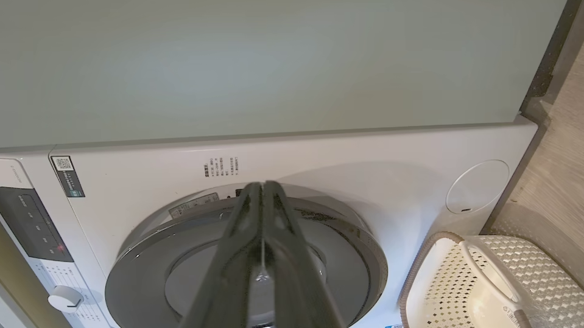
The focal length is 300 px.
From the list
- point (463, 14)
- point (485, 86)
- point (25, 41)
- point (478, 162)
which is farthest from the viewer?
point (478, 162)

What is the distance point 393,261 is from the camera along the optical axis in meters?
0.578

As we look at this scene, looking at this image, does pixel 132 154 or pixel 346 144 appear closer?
pixel 132 154

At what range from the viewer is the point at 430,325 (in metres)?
0.631

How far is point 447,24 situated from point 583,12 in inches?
9.23

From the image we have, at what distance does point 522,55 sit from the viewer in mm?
383

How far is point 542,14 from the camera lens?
35.7 cm

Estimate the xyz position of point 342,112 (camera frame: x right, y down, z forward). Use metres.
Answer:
(0.061, -0.064, 0.375)

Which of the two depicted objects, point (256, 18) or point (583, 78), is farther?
point (583, 78)

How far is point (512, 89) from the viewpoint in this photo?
1.340 feet

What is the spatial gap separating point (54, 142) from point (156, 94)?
13.8 cm

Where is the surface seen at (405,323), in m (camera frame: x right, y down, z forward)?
(0.231, 0.326, 0.638)

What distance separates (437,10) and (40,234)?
597 millimetres

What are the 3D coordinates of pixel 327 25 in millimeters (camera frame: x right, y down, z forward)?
(37, -147, 313)

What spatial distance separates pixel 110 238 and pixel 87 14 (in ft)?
1.017

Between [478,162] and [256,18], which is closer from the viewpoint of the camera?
[256,18]

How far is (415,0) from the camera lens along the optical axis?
0.318 meters

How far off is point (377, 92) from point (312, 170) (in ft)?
0.428

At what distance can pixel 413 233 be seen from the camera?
54.0 cm

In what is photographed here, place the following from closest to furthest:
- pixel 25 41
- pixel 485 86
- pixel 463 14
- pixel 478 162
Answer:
pixel 25 41, pixel 463 14, pixel 485 86, pixel 478 162

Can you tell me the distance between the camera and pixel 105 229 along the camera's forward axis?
0.406 metres

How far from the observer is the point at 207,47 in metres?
0.300

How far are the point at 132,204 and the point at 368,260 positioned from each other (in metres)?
0.360
